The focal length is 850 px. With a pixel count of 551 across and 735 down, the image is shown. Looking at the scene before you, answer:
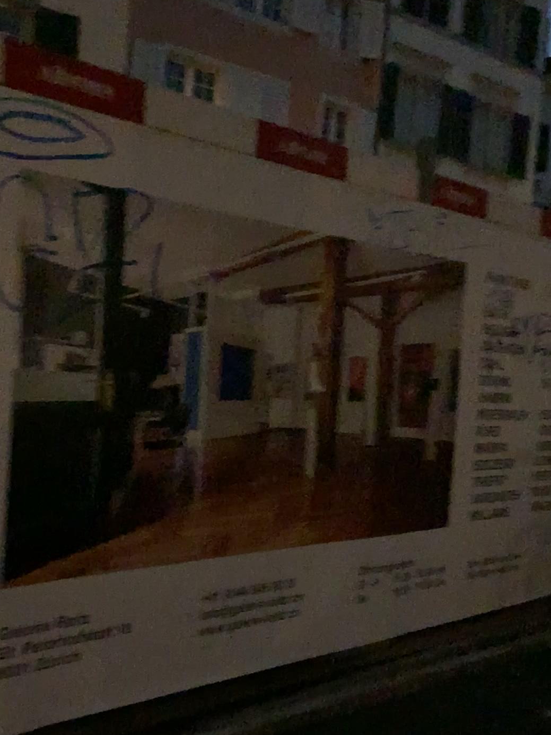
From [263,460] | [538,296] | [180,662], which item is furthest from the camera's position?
[538,296]

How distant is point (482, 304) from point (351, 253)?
3.09 feet

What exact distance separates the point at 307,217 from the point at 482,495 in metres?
1.84

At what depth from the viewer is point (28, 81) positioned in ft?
8.49

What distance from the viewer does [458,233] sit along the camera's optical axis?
3983 millimetres

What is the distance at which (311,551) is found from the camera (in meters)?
3.49

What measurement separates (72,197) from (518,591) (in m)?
3.31

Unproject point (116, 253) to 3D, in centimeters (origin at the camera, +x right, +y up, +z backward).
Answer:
(-53, 38, -284)

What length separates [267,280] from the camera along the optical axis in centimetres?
334

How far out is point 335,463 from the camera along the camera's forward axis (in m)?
3.60

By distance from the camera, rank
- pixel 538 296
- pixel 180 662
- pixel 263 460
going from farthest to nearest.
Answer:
pixel 538 296 > pixel 263 460 > pixel 180 662

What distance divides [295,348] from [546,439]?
1.96 metres

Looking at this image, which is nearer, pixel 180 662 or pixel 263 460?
pixel 180 662

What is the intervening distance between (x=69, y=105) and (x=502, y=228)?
230cm

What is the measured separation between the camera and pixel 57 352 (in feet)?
8.87

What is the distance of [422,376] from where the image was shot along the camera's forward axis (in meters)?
3.96

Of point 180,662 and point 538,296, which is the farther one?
point 538,296

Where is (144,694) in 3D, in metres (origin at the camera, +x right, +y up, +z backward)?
(-0.46, -1.14, -2.93)

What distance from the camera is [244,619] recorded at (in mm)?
3277

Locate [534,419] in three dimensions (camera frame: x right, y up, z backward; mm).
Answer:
(1409, -286, -4607)

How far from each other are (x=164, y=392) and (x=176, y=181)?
0.74m

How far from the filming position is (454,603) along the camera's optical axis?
423 cm
